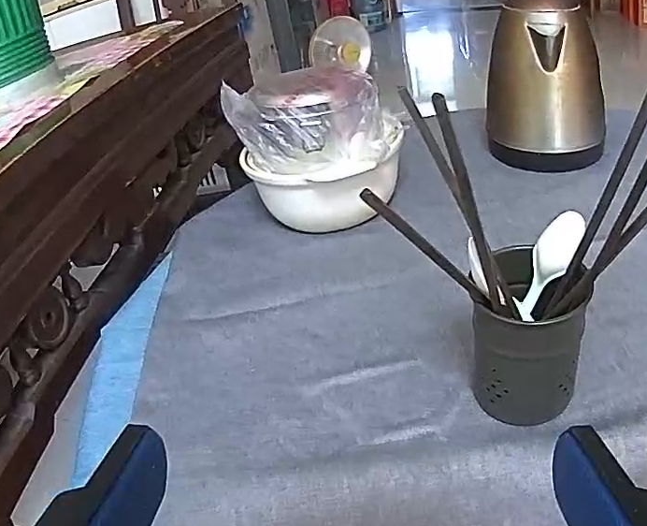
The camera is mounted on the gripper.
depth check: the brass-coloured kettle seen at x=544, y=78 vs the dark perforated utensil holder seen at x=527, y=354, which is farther The brass-coloured kettle
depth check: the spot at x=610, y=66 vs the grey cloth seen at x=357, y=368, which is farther The spot at x=610, y=66
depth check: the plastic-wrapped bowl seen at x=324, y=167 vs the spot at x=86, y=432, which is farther The plastic-wrapped bowl seen at x=324, y=167
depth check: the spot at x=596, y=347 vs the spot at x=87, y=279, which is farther The spot at x=87, y=279
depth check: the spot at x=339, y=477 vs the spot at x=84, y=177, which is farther The spot at x=84, y=177
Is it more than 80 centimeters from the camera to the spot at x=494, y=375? No
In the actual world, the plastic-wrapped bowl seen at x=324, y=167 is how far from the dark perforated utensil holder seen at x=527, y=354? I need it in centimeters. Roughly 30.0 centimeters
